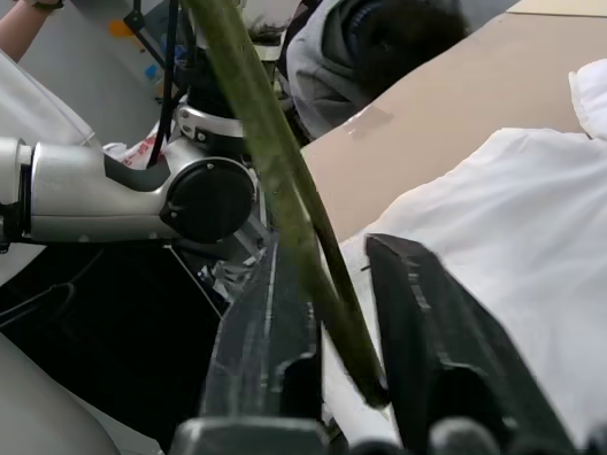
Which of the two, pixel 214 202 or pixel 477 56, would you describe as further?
pixel 477 56

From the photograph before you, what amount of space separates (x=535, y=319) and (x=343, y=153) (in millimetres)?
388

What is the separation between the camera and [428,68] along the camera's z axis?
0.64 m

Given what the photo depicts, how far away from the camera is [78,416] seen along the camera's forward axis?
0.787 feet

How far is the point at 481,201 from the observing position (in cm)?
33.4

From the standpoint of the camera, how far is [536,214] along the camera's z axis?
0.951 ft

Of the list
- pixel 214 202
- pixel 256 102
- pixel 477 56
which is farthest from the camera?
pixel 477 56

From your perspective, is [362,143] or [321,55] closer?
[362,143]

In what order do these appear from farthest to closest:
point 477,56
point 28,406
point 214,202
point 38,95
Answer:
point 38,95 → point 477,56 → point 214,202 → point 28,406

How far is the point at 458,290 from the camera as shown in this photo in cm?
7.2

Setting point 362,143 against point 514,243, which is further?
point 362,143

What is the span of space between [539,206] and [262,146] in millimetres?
277

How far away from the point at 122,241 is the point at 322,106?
836 mm

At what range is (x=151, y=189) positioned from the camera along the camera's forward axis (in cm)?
30.8

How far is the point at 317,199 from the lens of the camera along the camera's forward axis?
0.259 ft

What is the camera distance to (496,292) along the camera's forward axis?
0.27 m

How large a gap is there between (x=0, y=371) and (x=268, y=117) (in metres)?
0.22

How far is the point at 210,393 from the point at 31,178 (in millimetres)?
284

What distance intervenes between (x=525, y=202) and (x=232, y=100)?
11.21 inches

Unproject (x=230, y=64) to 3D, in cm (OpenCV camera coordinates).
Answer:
(-1.1, -2.4, 6.7)

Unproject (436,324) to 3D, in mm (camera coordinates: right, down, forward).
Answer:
(19, 14, 66)

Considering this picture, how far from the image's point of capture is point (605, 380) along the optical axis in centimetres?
19.4

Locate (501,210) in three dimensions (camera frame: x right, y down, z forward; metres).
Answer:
(0.138, -0.012, 0.312)
